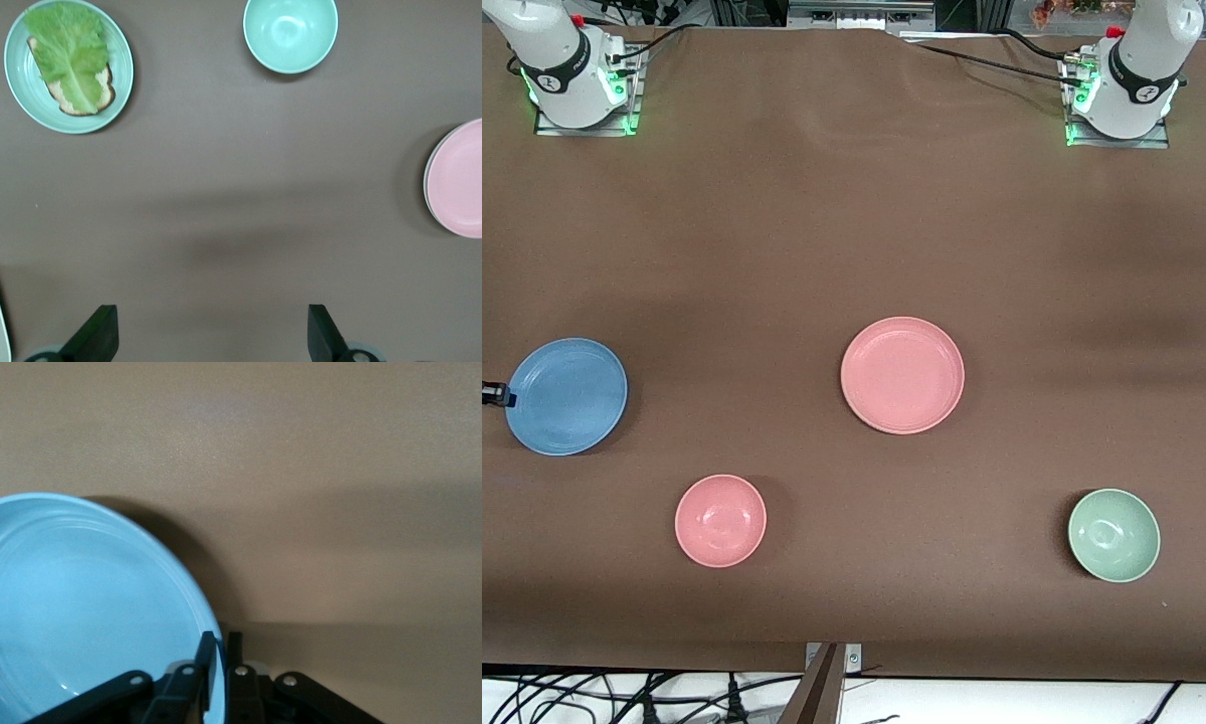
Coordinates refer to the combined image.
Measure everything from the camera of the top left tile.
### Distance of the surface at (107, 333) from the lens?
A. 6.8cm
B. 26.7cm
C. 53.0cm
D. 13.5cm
D. 13.5cm

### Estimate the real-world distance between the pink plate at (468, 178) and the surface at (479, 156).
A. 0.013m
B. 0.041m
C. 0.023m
B. 0.041m

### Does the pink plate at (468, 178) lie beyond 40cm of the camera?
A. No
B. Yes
B. Yes

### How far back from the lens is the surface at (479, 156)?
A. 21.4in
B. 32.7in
A. 21.4in

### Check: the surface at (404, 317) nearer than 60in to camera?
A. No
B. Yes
B. Yes

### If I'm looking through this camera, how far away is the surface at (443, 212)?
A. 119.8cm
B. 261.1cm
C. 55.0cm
C. 55.0cm

